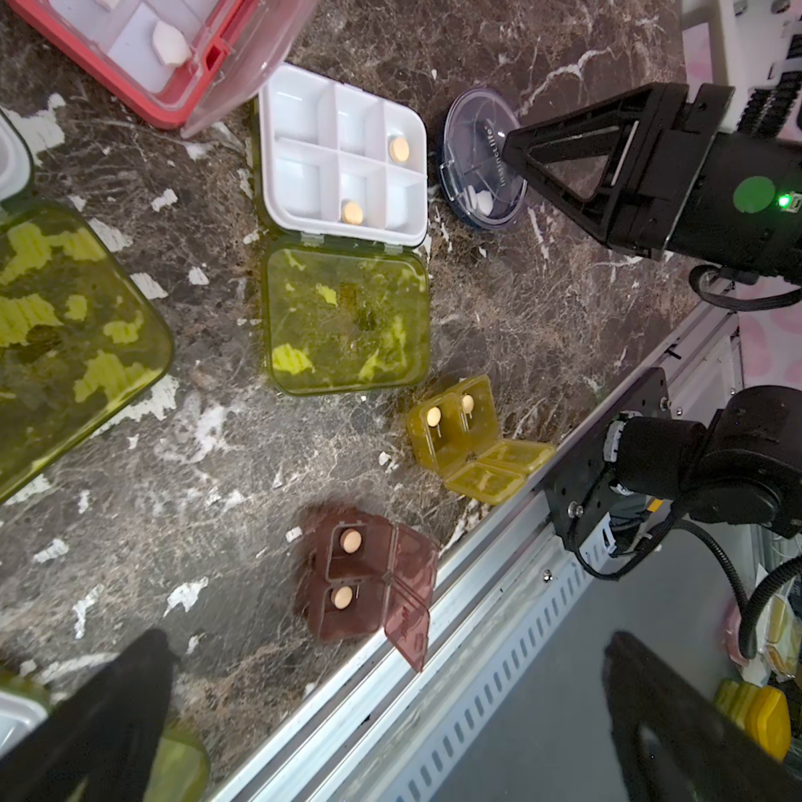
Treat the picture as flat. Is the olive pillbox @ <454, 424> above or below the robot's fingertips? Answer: Above.
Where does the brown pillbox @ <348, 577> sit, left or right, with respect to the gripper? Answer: Left.
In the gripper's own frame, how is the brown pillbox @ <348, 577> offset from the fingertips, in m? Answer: 0.018 m to the left / 0.091 m down / 0.104 m forward.
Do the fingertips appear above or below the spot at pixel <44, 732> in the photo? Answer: Above.
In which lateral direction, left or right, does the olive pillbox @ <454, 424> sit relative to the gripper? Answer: Right.
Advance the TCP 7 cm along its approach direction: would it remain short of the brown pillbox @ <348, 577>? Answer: Yes.
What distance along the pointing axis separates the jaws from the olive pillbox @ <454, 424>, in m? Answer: 0.171 m.
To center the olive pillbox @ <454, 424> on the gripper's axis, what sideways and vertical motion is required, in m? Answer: 0.042 m to the right / 0.046 m down.
